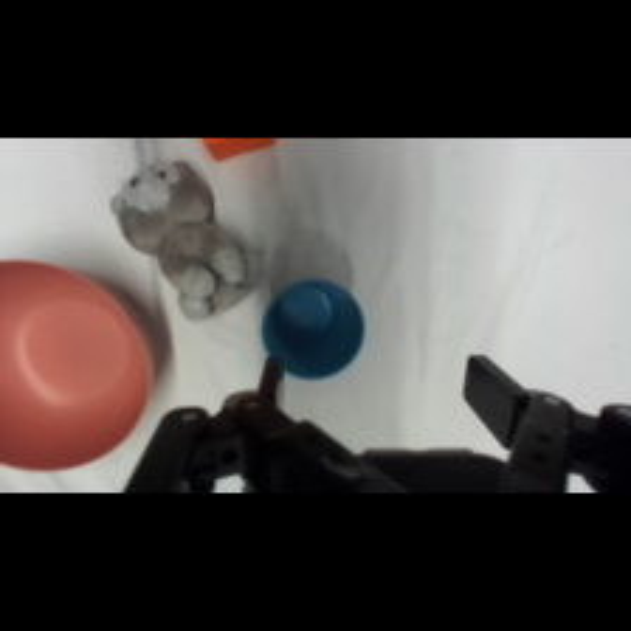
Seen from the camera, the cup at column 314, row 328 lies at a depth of 13 in.
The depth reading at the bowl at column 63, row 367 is 13 in.
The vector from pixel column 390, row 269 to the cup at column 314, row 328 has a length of 4 in.
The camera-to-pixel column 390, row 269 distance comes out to 13 in.
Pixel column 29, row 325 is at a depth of 12 in.
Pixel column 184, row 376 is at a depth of 13 in.
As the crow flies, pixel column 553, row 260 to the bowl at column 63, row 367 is 20 in.
